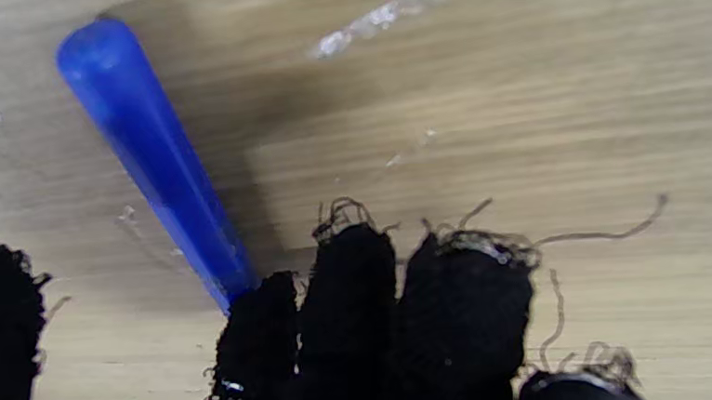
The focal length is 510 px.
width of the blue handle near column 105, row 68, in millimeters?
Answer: I'd put it at 13 millimeters.
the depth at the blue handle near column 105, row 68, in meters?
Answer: Approximately 0.082 meters.
